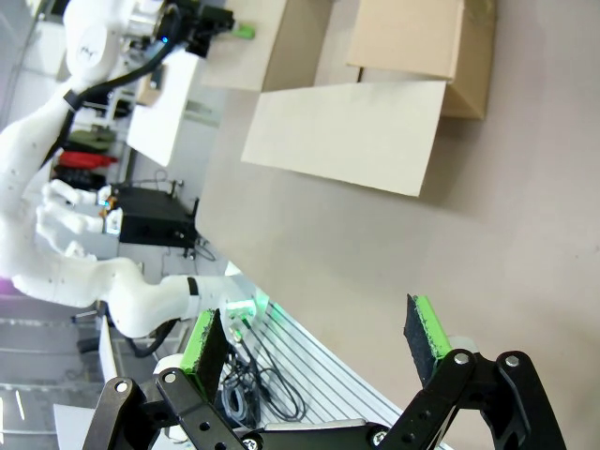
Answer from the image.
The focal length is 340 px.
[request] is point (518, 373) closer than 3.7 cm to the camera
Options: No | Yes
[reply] No
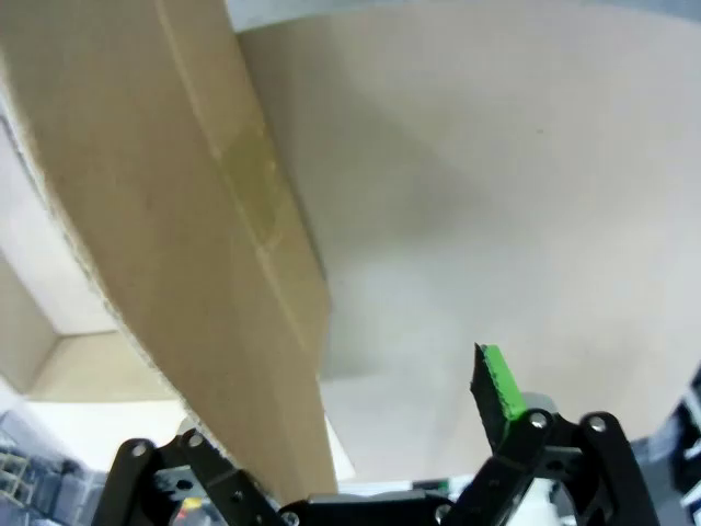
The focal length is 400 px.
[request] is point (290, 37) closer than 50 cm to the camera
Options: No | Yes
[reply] Yes
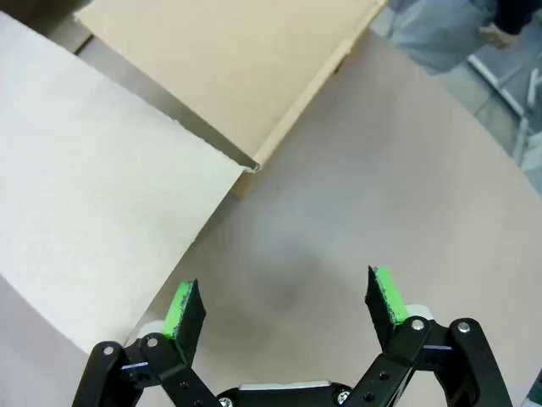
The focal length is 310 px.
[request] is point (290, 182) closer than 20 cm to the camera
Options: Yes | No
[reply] No
